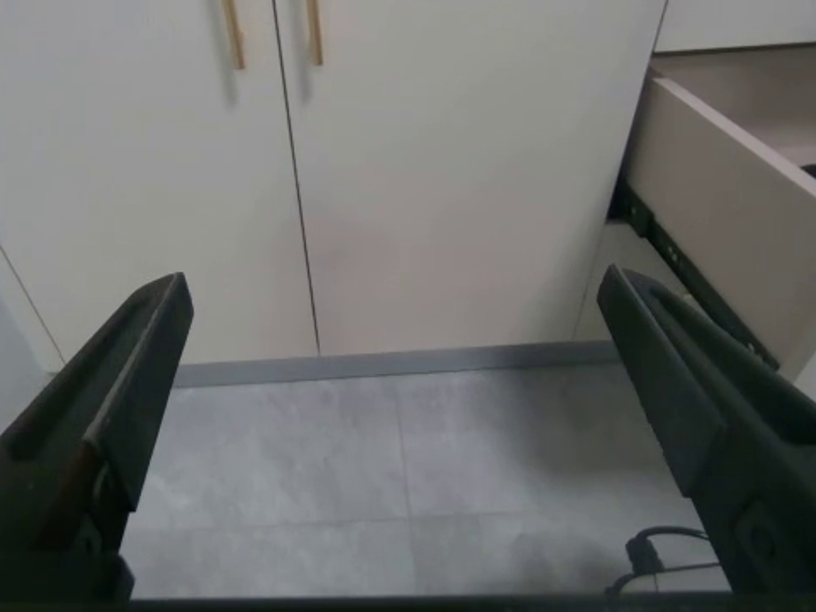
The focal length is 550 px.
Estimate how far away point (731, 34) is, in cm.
60.2
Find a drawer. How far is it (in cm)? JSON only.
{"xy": [759, 179], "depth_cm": 49.4}
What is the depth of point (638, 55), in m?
0.61
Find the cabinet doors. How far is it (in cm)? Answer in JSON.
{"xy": [323, 153], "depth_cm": 66.3}
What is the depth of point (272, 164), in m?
0.67
